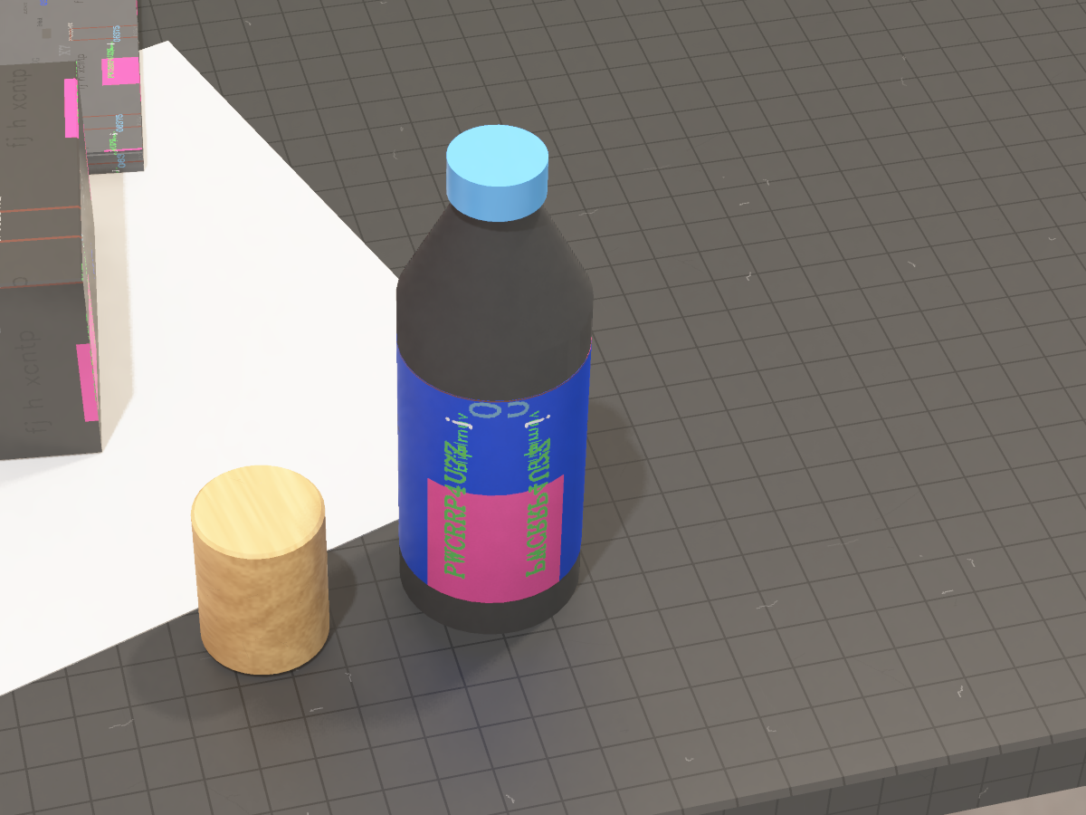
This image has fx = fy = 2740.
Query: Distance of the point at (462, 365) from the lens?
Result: Looks like 82.3 centimeters.
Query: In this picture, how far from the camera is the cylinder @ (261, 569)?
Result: 85.0 centimeters or so.
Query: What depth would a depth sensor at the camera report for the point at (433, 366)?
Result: I'd say 82.9 centimeters.
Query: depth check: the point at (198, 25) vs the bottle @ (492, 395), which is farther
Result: That would be the point at (198, 25).
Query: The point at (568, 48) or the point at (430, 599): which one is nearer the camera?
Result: The point at (430, 599), it seems.
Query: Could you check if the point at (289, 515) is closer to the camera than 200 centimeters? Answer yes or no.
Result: yes
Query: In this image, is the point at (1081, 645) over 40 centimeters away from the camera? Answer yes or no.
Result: yes
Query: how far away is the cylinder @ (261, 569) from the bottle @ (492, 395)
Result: About 9.2 centimeters.
